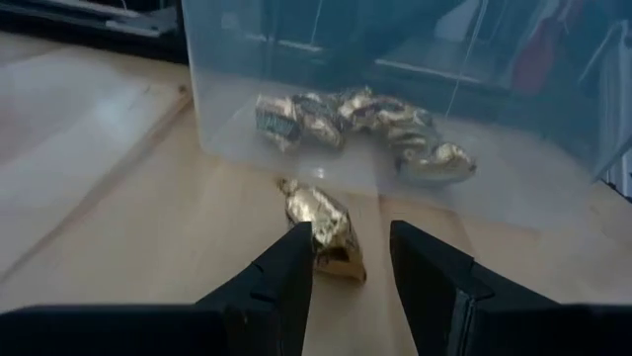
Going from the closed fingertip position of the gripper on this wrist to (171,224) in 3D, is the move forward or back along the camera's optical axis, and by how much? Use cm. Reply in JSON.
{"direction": "forward", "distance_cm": 2.7}

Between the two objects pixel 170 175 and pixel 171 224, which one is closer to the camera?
pixel 171 224

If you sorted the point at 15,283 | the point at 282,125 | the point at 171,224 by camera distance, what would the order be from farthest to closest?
the point at 282,125
the point at 171,224
the point at 15,283

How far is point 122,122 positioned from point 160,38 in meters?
0.13

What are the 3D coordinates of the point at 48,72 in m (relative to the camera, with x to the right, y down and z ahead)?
(-0.205, -0.082, 0.241)

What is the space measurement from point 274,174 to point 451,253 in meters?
0.12

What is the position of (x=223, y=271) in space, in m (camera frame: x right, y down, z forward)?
(-0.036, 0.034, 0.121)

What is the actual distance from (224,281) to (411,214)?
10.2 cm

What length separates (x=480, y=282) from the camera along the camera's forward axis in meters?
0.06

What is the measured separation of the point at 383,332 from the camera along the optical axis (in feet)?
0.37

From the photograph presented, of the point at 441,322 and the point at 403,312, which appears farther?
the point at 403,312

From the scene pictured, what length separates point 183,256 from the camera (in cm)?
12.4

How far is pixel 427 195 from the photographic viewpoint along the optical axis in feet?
0.63

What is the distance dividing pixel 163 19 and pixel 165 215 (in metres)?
0.26

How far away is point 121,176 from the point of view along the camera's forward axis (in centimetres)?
15.6

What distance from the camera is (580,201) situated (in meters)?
0.22

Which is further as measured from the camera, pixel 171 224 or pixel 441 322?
pixel 171 224

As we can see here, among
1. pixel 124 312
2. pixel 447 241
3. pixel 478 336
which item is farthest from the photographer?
pixel 447 241

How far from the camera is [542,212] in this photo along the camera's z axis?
0.20 m

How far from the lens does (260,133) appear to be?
0.20m

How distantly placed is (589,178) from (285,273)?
0.960ft

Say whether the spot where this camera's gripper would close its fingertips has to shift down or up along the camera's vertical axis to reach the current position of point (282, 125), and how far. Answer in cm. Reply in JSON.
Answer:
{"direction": "up", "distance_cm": 5.2}

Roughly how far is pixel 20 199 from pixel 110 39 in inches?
8.76

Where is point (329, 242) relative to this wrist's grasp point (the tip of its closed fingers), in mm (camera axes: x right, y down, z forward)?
(-6, 5, 14)

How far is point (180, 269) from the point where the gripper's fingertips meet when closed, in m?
0.06

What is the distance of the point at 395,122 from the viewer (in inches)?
8.97

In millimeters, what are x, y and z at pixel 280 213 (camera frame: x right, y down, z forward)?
(-18, 16, 155)
